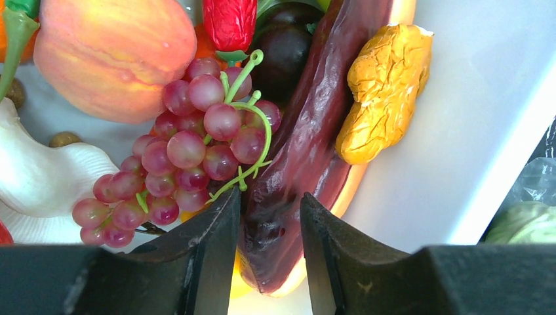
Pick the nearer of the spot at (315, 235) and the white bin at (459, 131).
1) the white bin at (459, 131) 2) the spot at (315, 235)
2)

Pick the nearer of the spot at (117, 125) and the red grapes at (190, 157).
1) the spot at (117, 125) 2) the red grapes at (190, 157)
2)

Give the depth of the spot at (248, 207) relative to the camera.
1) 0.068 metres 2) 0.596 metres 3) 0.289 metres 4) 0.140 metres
4)

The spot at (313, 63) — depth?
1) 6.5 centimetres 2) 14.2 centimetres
2)

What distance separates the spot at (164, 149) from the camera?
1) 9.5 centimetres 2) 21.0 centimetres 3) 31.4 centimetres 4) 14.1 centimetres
4)

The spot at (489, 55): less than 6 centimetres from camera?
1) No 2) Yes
1)

